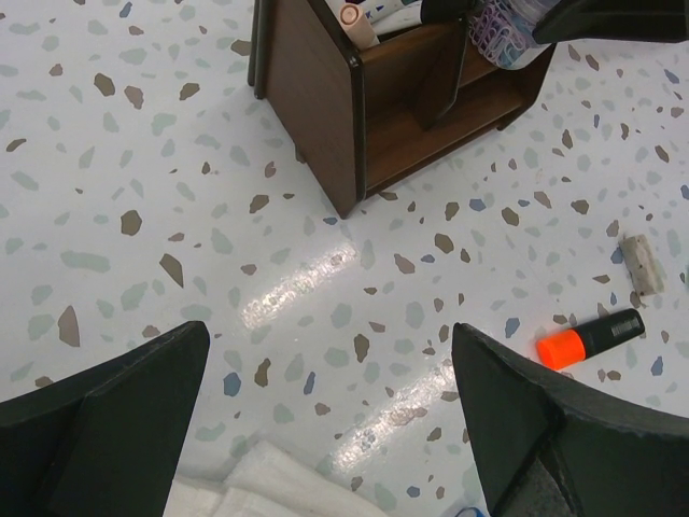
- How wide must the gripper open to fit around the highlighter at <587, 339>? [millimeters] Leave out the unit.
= 25
